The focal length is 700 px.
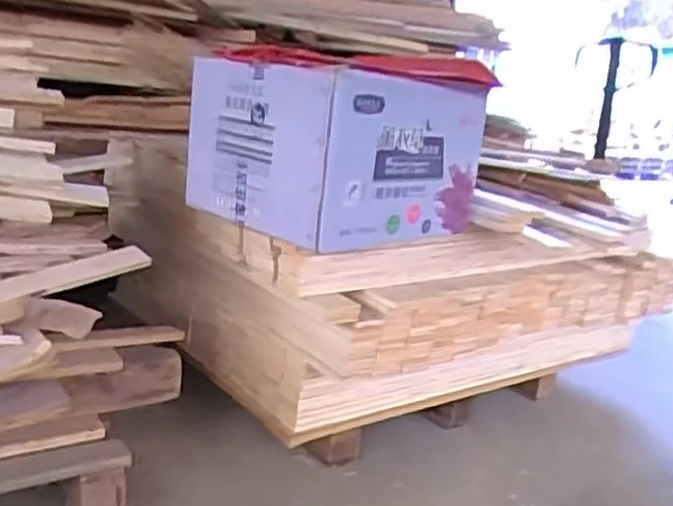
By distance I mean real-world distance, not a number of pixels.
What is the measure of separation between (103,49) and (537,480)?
190.2cm

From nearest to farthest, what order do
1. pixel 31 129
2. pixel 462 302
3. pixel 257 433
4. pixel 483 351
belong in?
pixel 31 129 → pixel 462 302 → pixel 483 351 → pixel 257 433

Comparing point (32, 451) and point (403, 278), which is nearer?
point (32, 451)

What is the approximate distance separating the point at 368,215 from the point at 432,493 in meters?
0.69

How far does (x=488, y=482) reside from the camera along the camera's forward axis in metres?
1.60

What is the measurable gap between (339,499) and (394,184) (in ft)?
2.19

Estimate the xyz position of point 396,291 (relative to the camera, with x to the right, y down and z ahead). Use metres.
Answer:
(0.114, 0.073, 1.328)

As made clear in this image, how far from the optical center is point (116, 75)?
251.4cm

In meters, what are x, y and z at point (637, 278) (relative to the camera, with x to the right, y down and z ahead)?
(0.803, 0.068, 1.879)

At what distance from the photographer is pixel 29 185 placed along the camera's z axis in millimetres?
1177

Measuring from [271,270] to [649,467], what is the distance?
1.05m

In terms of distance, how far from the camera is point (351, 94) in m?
1.17

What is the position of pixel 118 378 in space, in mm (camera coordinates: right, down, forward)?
(-428, 247, 1385)

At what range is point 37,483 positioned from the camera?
3.901 feet

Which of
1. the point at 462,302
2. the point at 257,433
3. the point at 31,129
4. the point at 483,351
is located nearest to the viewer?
the point at 31,129

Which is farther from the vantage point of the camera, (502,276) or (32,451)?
(502,276)

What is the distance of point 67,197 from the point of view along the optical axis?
123.6 centimetres

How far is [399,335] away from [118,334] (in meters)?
0.53

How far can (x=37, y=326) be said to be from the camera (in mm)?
1130

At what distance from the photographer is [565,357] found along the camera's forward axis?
6.471 feet

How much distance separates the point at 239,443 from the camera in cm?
175.2

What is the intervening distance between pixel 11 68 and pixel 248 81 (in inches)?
17.79
